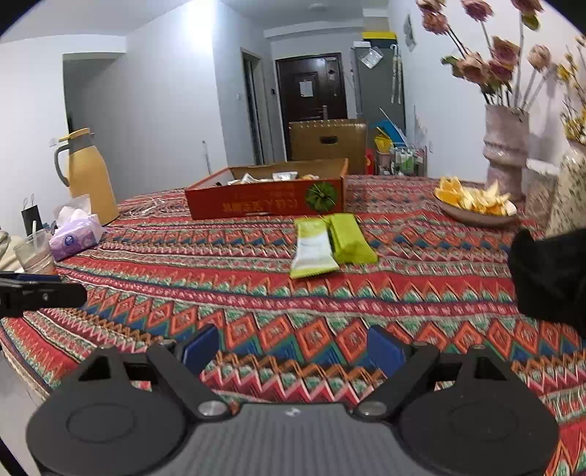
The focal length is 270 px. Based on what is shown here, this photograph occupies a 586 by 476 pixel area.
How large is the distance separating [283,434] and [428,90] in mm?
2148

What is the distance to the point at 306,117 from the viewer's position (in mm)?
4338

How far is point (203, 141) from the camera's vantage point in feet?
9.03

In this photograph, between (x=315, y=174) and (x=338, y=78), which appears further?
(x=338, y=78)

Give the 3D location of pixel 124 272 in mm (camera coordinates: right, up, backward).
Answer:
(-279, -13, -385)

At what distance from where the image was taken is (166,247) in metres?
0.45

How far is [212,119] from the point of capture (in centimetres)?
260.7

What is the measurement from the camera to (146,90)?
2502mm

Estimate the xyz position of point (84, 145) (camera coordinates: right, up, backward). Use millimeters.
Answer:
(-612, 346, -562)

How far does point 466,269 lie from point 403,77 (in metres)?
2.94

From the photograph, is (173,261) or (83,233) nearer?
(173,261)

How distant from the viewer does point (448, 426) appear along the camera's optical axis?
0.04 meters

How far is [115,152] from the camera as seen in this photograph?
119.40 inches

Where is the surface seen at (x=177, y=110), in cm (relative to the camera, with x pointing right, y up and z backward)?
(-136.7, 179.2, -260.1)

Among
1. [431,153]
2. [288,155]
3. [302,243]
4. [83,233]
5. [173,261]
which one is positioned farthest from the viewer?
[288,155]

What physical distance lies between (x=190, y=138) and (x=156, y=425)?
3.31m

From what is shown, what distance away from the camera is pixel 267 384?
7.75 inches

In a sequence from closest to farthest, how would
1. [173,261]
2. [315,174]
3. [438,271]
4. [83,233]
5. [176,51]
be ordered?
[438,271], [173,261], [83,233], [315,174], [176,51]

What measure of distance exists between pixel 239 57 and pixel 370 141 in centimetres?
208.2

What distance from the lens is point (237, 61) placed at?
274.7 centimetres

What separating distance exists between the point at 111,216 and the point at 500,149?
107.3cm

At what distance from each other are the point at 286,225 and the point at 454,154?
1244mm
